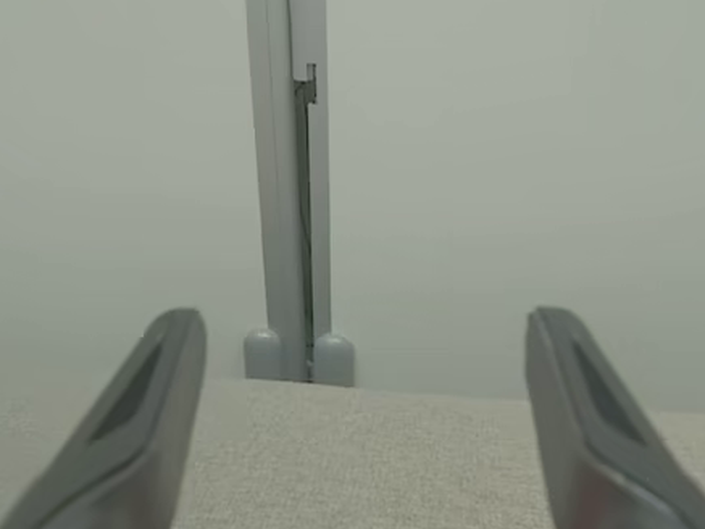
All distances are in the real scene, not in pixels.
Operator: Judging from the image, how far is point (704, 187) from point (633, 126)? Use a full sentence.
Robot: The direct distance between point (704, 187) and point (633, 126) works out to 8.0 cm.
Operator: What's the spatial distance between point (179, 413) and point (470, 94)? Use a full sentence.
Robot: Point (470, 94) lies at a distance from point (179, 413) of about 61.4 cm.
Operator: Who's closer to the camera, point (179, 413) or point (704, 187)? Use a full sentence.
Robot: In this photo, of point (179, 413) and point (704, 187), the one closer to the camera is point (179, 413).
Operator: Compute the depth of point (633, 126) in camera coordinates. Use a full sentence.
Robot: The estimated depth of point (633, 126) from the camera is 65.7 cm.
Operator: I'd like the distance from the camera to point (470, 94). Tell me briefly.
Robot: Point (470, 94) has a depth from the camera of 67.2 cm.
